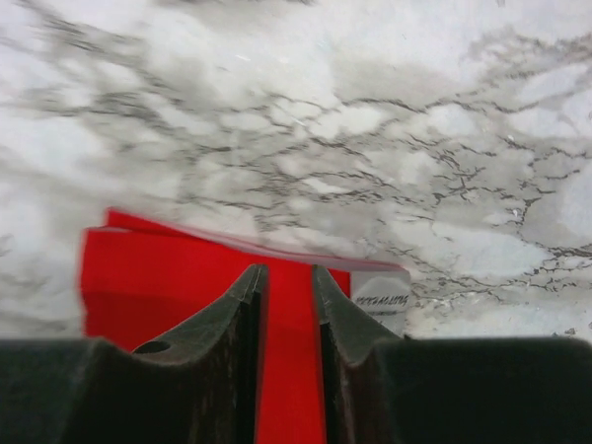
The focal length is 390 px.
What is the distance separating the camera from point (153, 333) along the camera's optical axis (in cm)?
20.5

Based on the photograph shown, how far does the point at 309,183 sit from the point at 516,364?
0.16 m

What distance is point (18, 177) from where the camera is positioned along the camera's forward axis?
210 millimetres

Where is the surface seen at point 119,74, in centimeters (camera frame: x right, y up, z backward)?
(-8.6, 7.2, -19.0)

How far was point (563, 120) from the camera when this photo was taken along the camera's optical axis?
16.8 cm

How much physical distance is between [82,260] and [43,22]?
0.386 feet

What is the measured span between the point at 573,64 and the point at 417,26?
0.07 meters

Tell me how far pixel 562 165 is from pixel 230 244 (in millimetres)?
164

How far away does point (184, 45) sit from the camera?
183mm

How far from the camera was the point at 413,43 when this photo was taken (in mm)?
169

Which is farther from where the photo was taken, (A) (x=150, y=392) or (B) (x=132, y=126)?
(B) (x=132, y=126)

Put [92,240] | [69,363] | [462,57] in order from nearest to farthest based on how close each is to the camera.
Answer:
[69,363]
[462,57]
[92,240]

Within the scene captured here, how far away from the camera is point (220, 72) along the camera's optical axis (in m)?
0.18

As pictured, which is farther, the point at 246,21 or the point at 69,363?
the point at 246,21

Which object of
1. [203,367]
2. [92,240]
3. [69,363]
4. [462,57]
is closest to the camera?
[69,363]

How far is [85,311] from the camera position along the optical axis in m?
0.20

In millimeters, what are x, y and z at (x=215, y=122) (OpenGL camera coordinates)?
(-39, 48, -189)

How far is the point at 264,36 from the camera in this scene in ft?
0.58

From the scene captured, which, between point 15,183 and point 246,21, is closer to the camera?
point 246,21

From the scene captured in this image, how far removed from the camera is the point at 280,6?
173mm

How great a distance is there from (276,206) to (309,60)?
0.231 feet

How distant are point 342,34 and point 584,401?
0.570ft

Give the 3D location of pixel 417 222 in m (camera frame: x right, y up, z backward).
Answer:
(0.060, 0.000, -0.188)
